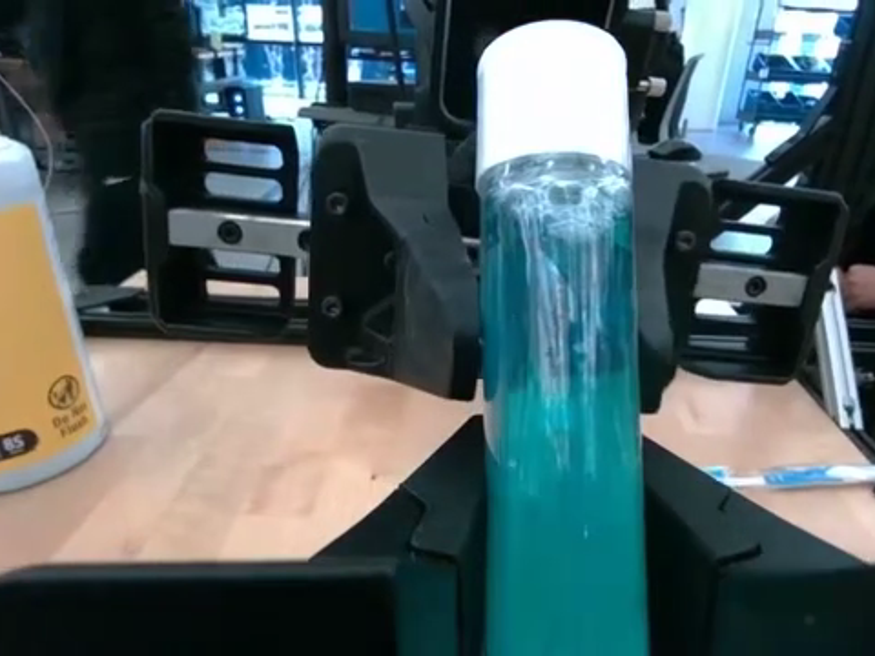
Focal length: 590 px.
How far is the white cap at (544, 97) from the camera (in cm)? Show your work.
Real span ≈ 2.2 cm
Edges: (477, 102), (625, 93)
Span in pixels = √((625 - 477)² + (102 - 93)²) = 148 px
Distance from the camera = focal length · real span / span in pixels = 590 · 2.2 / 148 = 8.8 cm
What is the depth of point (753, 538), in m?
0.063
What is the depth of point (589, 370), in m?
0.075
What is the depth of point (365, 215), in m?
0.137
